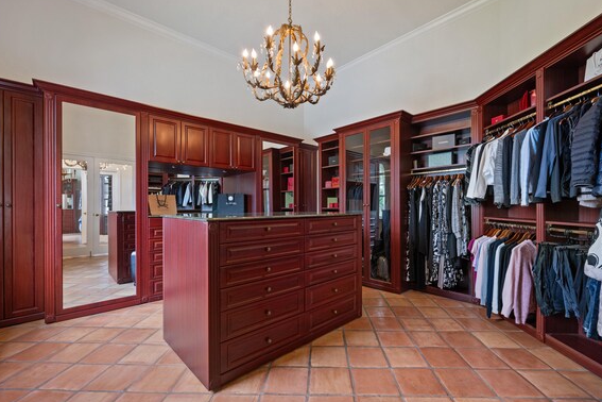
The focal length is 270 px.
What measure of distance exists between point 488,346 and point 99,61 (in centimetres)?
475

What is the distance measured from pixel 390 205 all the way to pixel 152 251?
2.89m

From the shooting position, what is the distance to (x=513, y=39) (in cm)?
272

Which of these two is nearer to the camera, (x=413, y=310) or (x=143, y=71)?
(x=413, y=310)

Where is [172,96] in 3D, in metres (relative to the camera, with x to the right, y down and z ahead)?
(-1.72, -1.42, 3.72)

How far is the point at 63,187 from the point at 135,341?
5.39 ft

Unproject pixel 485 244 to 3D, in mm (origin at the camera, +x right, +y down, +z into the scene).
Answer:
(1694, 392, 2413)

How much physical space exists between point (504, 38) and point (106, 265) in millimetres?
4953

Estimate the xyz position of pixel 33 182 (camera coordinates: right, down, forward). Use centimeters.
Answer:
(-254, -18, 268)

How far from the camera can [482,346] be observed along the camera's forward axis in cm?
205

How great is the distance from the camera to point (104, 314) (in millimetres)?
2828

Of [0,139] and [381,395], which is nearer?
[381,395]

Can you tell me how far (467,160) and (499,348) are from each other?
5.64 ft

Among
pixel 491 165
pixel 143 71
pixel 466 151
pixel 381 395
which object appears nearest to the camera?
pixel 381 395

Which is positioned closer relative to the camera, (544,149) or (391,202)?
(544,149)

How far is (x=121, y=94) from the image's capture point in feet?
10.9

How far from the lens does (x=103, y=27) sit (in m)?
3.19

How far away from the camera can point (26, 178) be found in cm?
264

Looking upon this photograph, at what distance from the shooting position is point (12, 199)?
2.58 m

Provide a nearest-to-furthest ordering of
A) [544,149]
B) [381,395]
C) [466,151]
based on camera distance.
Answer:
1. [381,395]
2. [544,149]
3. [466,151]

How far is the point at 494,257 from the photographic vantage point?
7.60 feet

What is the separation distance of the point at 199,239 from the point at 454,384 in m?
1.78

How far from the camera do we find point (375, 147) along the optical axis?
3579mm
